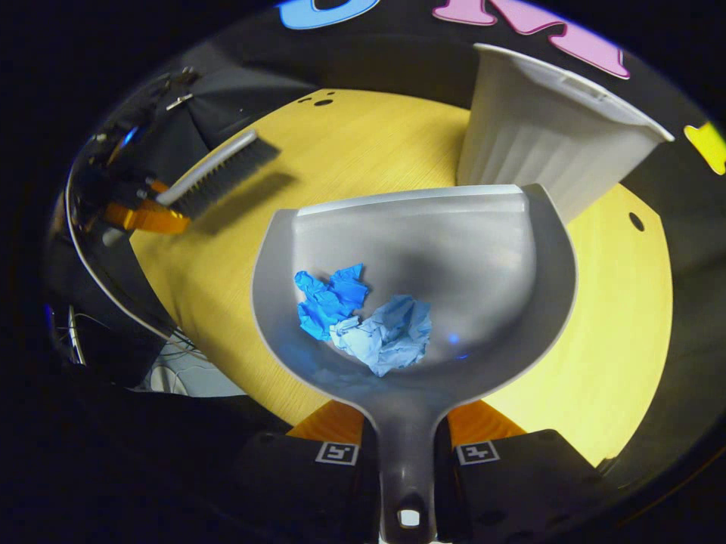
**Question:** Distance from camera to the spot at x=404, y=131 minus distance to the spot at x=501, y=223: what is it?
**Answer:** around 0.151 meters

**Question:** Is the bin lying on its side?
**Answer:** No, it's upright.

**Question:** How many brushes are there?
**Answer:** Just one.

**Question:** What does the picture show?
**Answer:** A fisheye view of a gripper holding a grey dustpan with crumpled blue paper in it, above a light wooden table with a whitish bin, while another gripper holds a brush on the left.

